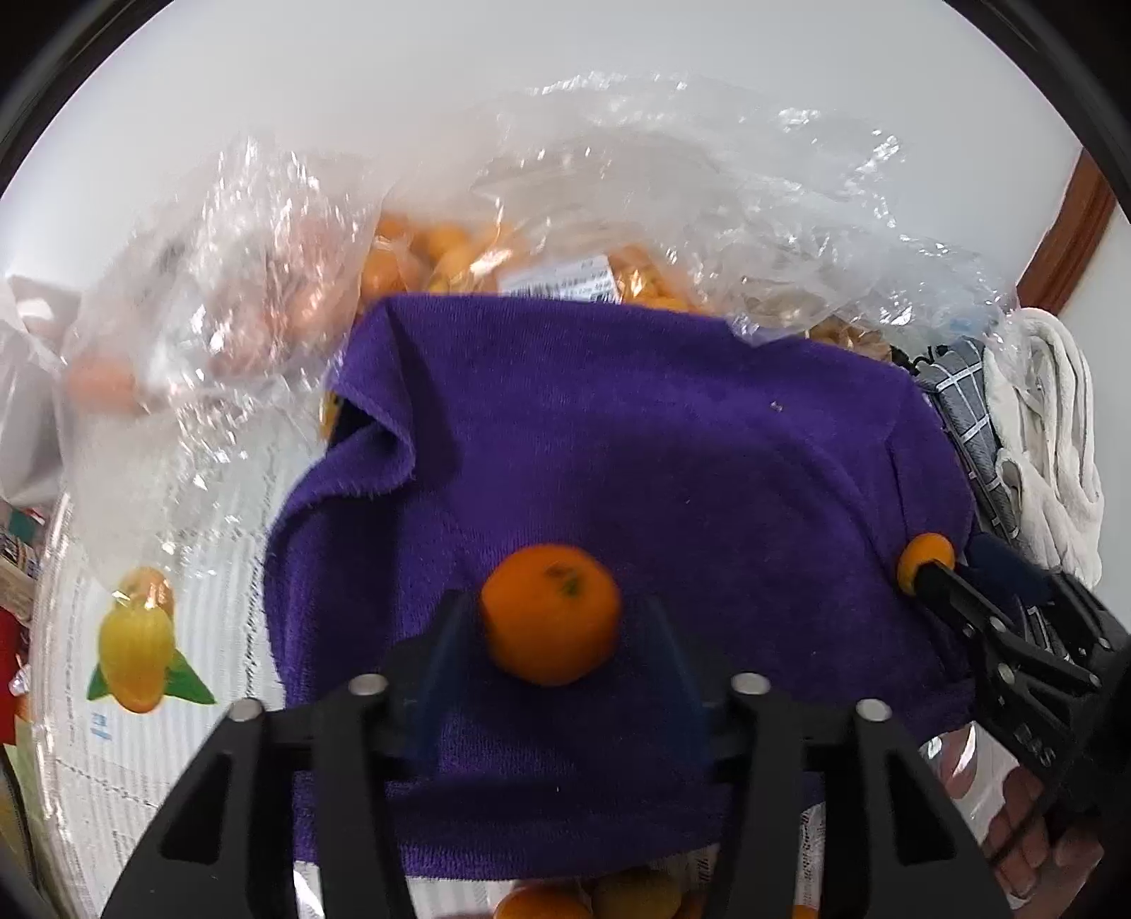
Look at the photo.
Someone sees this photo directly on a screen. Which half, left or right, should they look at to find the part of the purple towel at pixel 760,489? Right
To set a cup down right next to the purple towel at pixel 760,489, which side of the image should it go on, right or left? Right
